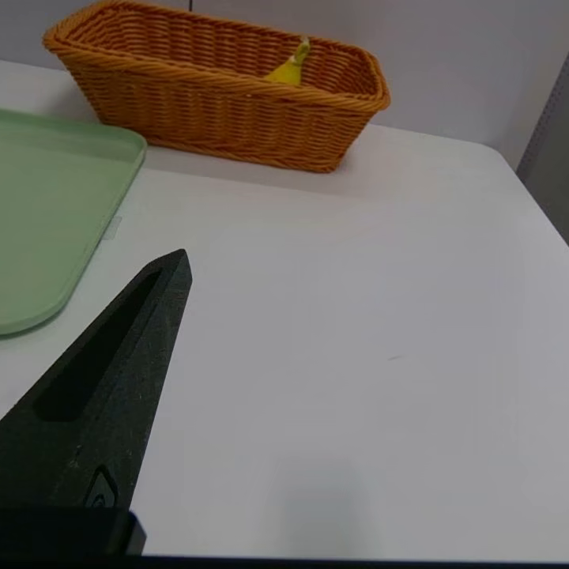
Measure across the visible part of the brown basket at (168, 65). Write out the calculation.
True size ≈ 25.6 cm
Opposite edges: (56, 55), (370, 117)
Size in the image = √((370 - 56)² + (117 - 55)²) = 320 px
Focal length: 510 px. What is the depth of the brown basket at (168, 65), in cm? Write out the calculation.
Depth = focal length × true size / size in the image = 510 × 25.6 / 320 = 40.8 cm
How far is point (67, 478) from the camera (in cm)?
6.5
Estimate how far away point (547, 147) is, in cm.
69.5
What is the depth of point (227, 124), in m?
0.458
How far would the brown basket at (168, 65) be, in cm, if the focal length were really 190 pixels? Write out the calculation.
Depth = focal length × true size / size in the image = 190 × 25.6 / 320 = 15.2 cm
